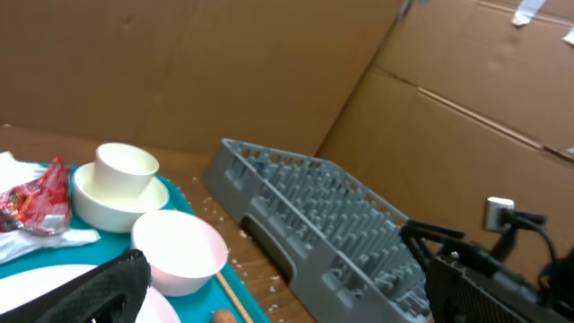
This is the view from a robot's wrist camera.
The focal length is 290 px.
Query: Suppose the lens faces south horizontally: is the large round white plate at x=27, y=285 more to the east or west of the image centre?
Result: East
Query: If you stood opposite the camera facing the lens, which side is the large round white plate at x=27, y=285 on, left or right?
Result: Right
